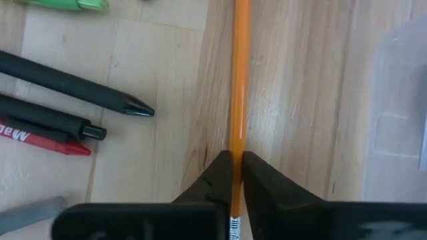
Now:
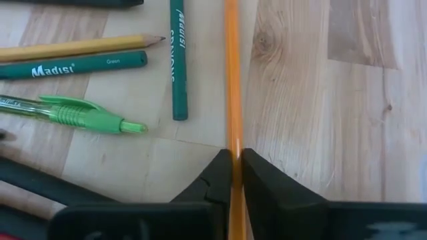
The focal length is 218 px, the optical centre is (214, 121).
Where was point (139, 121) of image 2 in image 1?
[99, 0]
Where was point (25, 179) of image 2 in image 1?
out of view
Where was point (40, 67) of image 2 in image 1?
out of view
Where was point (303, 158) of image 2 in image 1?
[273, 41]
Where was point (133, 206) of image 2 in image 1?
on the gripper
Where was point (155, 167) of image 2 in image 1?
[120, 48]
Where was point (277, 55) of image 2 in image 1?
out of view
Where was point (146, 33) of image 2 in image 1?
out of view
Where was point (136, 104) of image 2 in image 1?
out of view
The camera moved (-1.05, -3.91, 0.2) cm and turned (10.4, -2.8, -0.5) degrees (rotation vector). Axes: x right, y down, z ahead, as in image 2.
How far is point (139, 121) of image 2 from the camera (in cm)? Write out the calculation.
Match in image 1: (99, 0)
Lens distortion: small
Corrected for the turn = (99, 0) rotated by (-10.4, 2.8, 0.5) degrees = (121, 49)
Disparity in y = 49 - 121 = -72 px
Pixels from centre = 49 - 121 = -72 px
Depth = (focal length * move down - pixels from centre * move ahead) / disparity = (218 * (-3.91) - (-72) * 0.2) / (-72) = (-852.38 - (-14.4)) / (-72) = -837.98 / (-72) = 11.6 cm
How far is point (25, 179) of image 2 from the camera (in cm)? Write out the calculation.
Match in image 1: out of view, so can't triangulate
Depth ~ 10.1 cm
